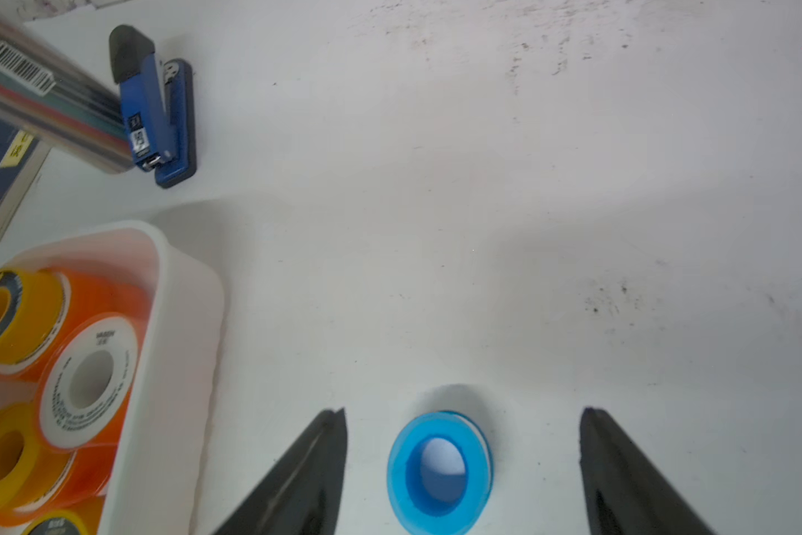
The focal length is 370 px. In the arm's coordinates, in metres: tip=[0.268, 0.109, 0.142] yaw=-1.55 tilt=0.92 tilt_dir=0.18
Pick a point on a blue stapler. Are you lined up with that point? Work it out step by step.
Blue stapler: pixel (154, 115)
Going straight down, the gripper lands at: (504, 415)
Gap right in the image: about -0.296 m
Gap up in the image: about 0.218 m
Image right, in the arm's axes = (cos(yaw), sin(yaw)) = (cos(-1.55), sin(-1.55)) = (0.021, -1.000)
Image up, in the arm's axes = (-sin(yaw), cos(yaw)) = (1.000, 0.021)
Move = gap right * image right + gap up * image up = -0.296 * (0.021, -1.000) + 0.218 * (1.000, 0.021) = (0.212, 0.301) m
Goal = tip + move = (0.268, 0.109) + (0.212, 0.301) = (0.480, 0.410) m
Length of the move = sqrt(0.212^2 + 0.301^2) = 0.368 m
Lined up (within 0.02 m)? 0.368 >= 0.02, so no
